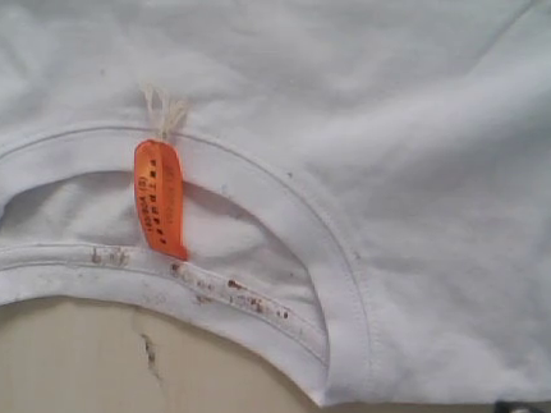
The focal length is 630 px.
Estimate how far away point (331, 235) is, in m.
0.248
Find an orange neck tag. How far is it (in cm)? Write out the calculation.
Position in the image: (157, 169)
Opposite edges: (134, 176), (181, 174)
Apparent size = sqrt((181 - 134)**2 + (176 - 174)**2) = 47 px
True size ~ 1.9 cm
Depth = focal length * true size / apparent size = 630 * 1.9 / 47 = 25.5 cm
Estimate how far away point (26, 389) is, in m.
0.302
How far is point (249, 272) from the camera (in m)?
0.260
